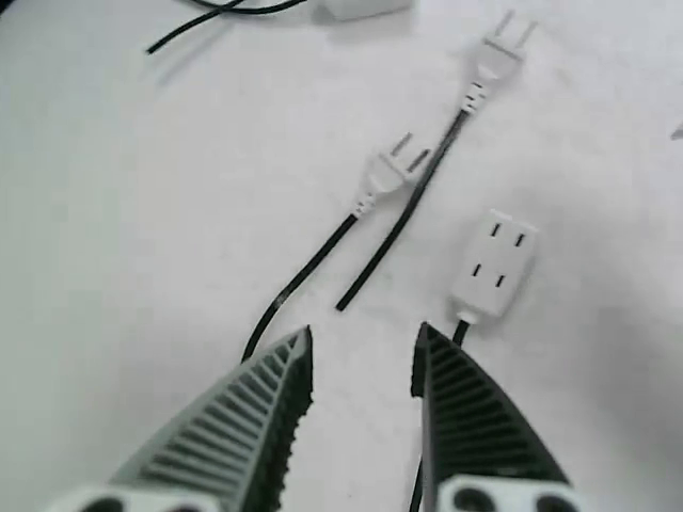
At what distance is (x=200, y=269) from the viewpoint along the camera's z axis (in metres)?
0.270

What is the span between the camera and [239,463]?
0.087m

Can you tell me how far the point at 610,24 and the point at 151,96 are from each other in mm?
234

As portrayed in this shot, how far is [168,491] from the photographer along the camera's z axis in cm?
8.0

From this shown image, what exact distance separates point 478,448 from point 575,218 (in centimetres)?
17.5

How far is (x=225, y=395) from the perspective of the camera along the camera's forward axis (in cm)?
10.5

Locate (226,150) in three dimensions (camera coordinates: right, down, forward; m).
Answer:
(-0.056, -0.054, 0.264)

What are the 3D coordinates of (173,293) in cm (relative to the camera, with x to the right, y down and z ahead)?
(-8.8, 2.5, 27.4)

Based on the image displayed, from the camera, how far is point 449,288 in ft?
0.795

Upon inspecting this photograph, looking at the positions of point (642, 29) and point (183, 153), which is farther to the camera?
point (183, 153)

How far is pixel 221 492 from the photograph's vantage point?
0.081 metres

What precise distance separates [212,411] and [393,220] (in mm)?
164

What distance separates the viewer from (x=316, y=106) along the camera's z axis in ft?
0.829

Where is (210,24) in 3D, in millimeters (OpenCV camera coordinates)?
(-64, -121, 262)

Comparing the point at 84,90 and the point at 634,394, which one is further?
the point at 84,90

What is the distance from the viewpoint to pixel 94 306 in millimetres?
285

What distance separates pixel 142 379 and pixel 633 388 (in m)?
0.254

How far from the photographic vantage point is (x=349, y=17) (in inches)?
9.69

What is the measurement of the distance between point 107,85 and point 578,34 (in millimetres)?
246

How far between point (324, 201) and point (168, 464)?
181mm
